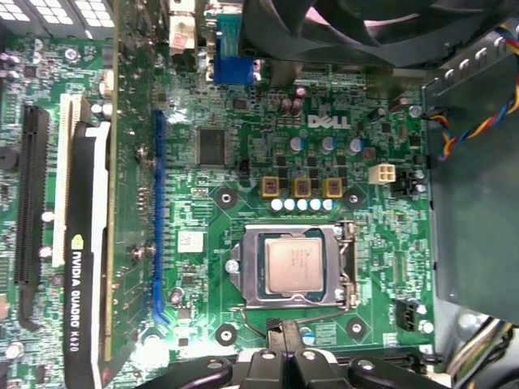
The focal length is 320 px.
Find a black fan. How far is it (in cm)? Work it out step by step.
Location: (418, 34)
Edge pixels: (242, 34), (482, 34)
Span in the image = 482 - 242 = 240 px
True span ~ 9.2 cm
Depth = focal length * true span / span in the image = 320 * 9.2 / 240 = 12.3 cm
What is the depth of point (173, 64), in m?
0.18
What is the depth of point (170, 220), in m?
0.18
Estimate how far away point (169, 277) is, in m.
0.17
